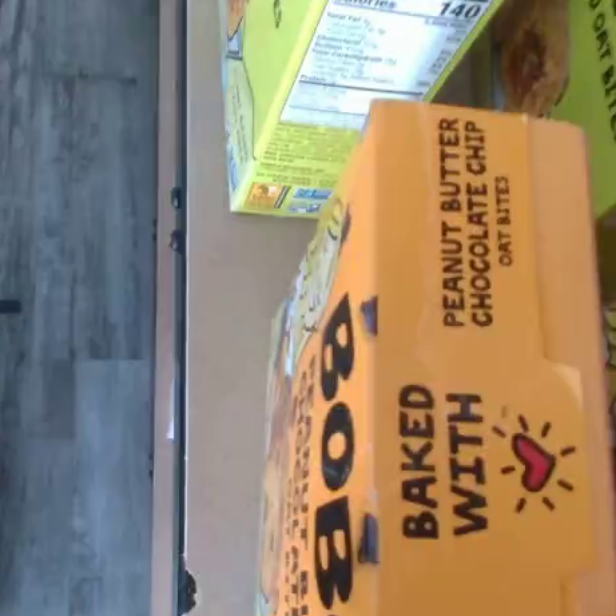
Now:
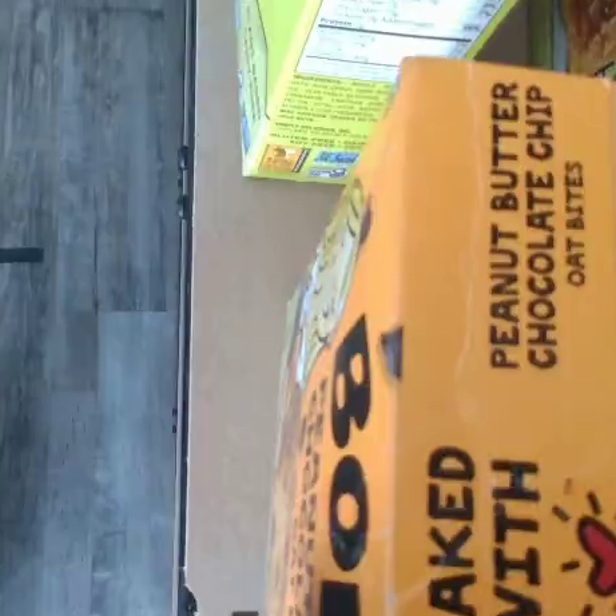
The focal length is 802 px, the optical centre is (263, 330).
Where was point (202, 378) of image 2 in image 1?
[198, 386]
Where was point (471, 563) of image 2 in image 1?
[432, 468]
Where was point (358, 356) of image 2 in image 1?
[343, 325]
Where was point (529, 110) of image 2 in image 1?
[467, 138]
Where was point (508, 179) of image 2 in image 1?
[453, 189]
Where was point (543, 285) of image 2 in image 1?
[481, 265]
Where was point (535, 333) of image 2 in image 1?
[476, 300]
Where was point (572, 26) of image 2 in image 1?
[509, 85]
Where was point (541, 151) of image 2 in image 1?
[477, 168]
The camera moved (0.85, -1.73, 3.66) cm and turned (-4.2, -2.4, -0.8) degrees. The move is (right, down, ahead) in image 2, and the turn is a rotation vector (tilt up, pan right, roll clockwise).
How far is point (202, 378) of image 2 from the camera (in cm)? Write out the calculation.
Same point in image 1: (198, 386)
Lens distortion: small
Without the rotation = (198, 386) rotated by (4.2, 2.4, 0.8) degrees = (231, 326)
Disparity in y = 326 - 378 = -52 px
Pixels from centre = 326 - 330 = -4 px
Depth = (focal length * move down - pixels from centre * move ahead) / disparity = (802 * (-1.73) - (-4) * 3.66) / (-52) = (-1387.46 - (-14.64)) / (-52) = -1372.82 / (-52) = 26.4 cm
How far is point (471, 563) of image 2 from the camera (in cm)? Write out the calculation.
Same point in image 1: (432, 468)
Lens distortion: small
Without the rotation = (432, 468) rotated by (4.2, 2.4, 0.8) degrees = (464, 412)
Disparity in y = 412 - 563 = -151 px
Pixels from centre = 412 - 330 = 82 px
Depth = (focal length * move down - pixels from centre * move ahead) / disparity = (802 * (-1.73) - 82 * 3.66) / (-151) = (-1387.46 - 300.12) / (-151) = -1687.58 / (-151) = 11.2 cm
